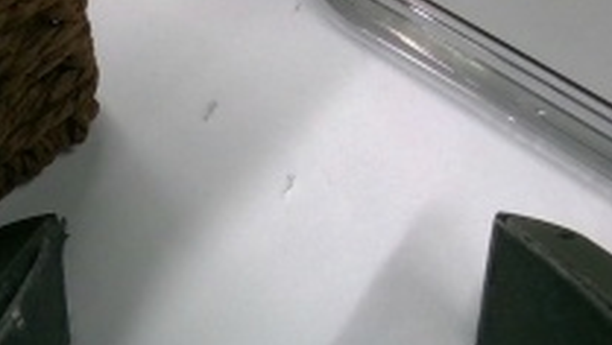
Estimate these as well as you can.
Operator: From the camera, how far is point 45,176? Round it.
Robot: About 11 centimetres
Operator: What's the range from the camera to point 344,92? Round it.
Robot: About 13 centimetres
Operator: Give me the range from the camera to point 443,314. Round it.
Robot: About 11 centimetres
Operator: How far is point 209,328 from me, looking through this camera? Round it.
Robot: About 10 centimetres
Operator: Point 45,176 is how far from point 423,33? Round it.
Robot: About 8 centimetres
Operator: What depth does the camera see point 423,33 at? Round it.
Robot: About 14 centimetres
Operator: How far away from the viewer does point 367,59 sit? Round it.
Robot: About 14 centimetres
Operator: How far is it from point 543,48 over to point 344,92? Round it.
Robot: About 5 centimetres
